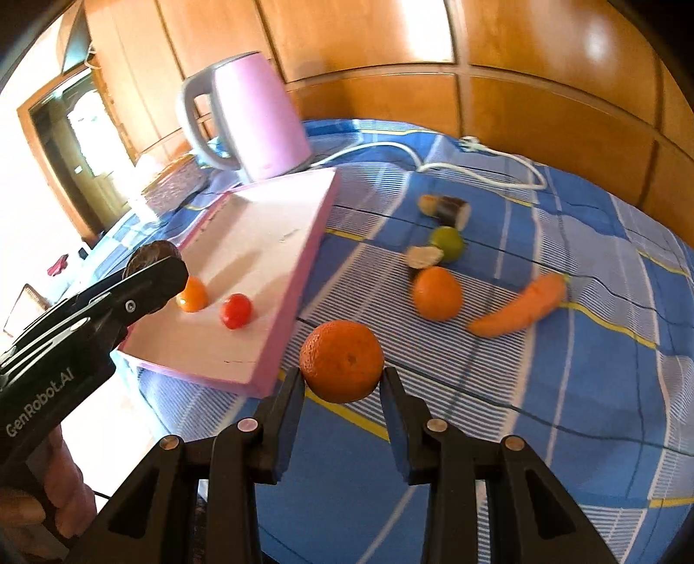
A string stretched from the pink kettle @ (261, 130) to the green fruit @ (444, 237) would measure 0.32 meters.
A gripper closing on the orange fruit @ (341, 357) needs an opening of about 0.04 meters.
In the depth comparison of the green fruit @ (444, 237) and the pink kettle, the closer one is the green fruit.
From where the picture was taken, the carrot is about 0.16 meters away.
